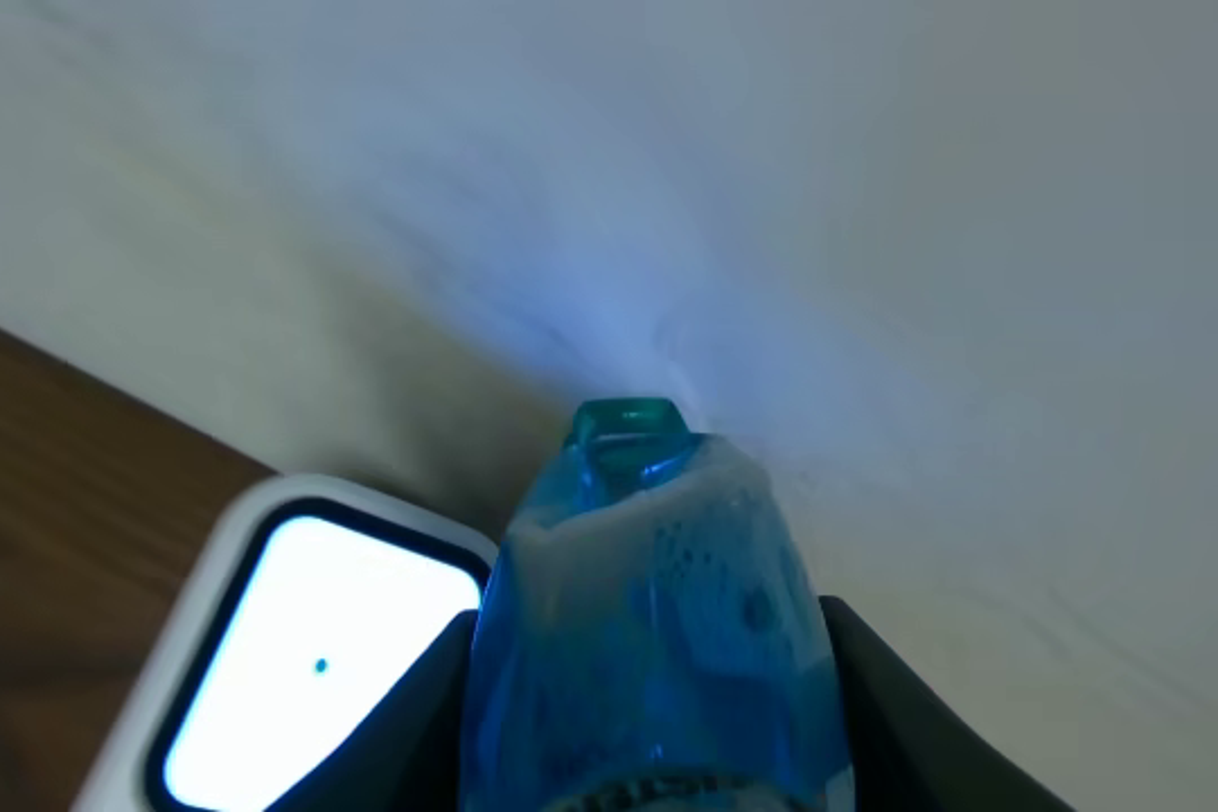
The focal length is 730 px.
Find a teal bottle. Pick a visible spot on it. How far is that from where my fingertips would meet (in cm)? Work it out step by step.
Where the fingertips would meet: at (637, 671), depth ≈ 9.5 cm
Teal bottle: at (652, 695), depth ≈ 6.6 cm
Ahead = object depth - fingertip depth = 6.6 - 9.5 = -2.9 cm
Right of the fingertips ≈ 0.1 cm
Down from the fingertips ≈ -0.8 cm
Total distance = √(ahead² + right² + down²) = √((-2.9)² + 0.1² + (-0.8)²) = 3.0 cm
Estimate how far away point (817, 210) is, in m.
0.168
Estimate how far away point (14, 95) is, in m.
0.192
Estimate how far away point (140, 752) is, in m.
0.167
